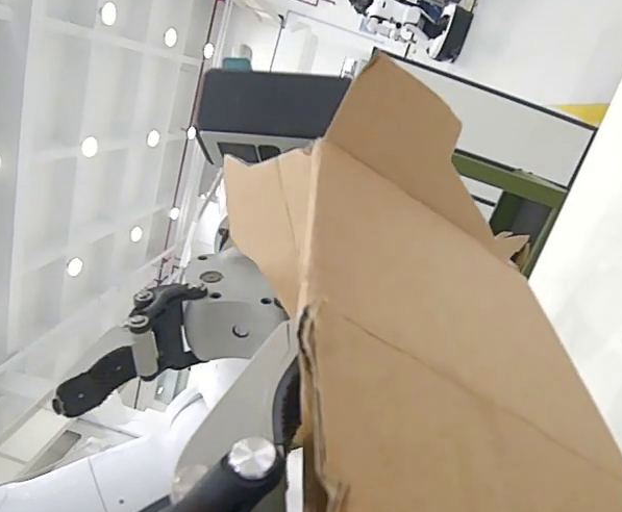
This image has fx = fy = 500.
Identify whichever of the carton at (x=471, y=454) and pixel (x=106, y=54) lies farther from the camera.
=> Pixel (x=106, y=54).
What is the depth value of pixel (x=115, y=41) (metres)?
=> Approximately 5.755 metres.
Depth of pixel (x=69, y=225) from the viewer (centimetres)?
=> 578.8 centimetres, roughly.
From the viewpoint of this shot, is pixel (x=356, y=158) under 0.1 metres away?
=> no
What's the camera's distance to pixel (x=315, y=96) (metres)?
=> About 0.212 metres from the camera.
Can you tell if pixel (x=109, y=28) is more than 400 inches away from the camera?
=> no
